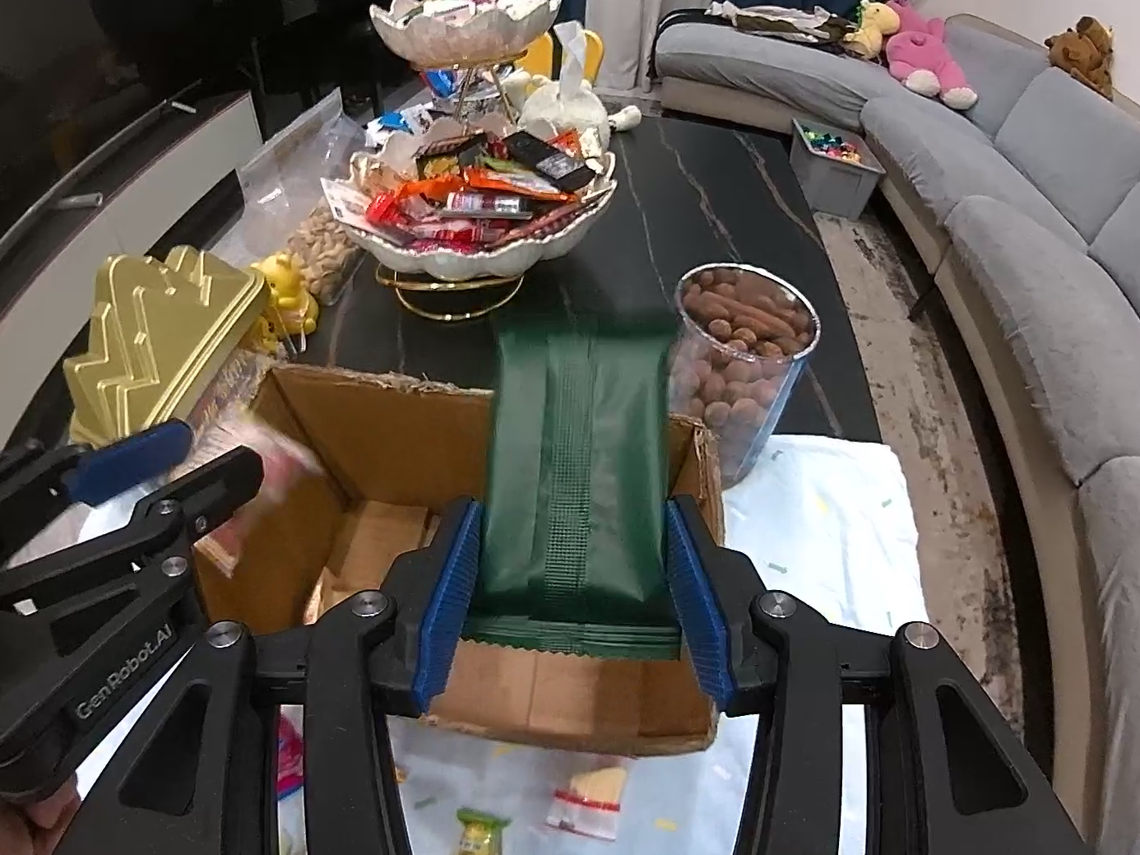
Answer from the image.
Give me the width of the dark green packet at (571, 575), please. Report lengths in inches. 1.6
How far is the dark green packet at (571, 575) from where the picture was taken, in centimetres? 10.8
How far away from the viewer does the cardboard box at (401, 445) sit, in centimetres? 27.3
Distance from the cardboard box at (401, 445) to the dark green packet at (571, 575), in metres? 0.191
